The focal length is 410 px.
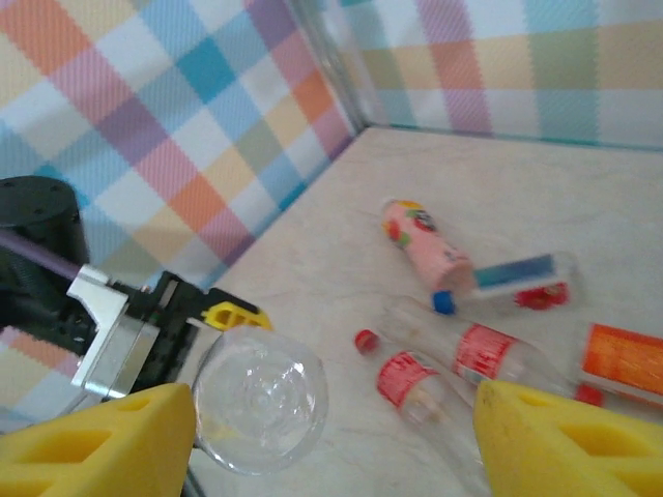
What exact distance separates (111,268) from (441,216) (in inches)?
23.09

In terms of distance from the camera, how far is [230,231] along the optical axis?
86.6cm

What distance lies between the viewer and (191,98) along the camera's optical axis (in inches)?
28.99

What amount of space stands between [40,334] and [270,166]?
0.646 m

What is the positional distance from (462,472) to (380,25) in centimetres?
71.6

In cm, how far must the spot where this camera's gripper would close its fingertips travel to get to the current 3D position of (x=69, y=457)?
5.2

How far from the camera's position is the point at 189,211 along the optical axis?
0.796 metres

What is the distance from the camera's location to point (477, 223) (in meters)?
0.601

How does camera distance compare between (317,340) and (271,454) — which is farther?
(317,340)

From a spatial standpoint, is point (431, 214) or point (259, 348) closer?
point (259, 348)

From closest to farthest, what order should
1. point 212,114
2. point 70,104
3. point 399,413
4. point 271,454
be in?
point 271,454 → point 399,413 → point 70,104 → point 212,114

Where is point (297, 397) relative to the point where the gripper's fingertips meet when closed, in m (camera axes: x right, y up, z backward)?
(-0.014, -0.029, -0.083)

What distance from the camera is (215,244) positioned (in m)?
0.854

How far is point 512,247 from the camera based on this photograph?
54.4 cm

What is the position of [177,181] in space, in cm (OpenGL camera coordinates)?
(-28.0, 12.9, -76.4)

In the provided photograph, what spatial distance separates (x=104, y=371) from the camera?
0.208 metres

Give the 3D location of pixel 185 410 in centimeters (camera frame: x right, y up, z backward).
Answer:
(-3.1, -3.5, -8.9)

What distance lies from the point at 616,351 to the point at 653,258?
0.170 m

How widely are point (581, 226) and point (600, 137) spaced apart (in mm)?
184

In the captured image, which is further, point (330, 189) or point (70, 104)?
point (330, 189)

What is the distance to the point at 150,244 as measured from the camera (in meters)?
0.767

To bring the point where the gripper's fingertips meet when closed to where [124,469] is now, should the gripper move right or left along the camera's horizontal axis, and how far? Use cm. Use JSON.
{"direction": "left", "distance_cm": 3.3}

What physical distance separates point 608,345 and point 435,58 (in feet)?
1.804

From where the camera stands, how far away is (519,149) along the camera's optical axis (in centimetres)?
66.4

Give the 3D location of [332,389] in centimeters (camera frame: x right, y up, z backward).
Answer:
(0.7, -18.1, -52.6)

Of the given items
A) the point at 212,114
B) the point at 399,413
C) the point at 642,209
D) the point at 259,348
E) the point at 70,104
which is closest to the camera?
the point at 259,348

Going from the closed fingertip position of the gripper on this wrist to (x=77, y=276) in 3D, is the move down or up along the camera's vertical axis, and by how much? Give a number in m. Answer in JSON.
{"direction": "up", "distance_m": 0.020}
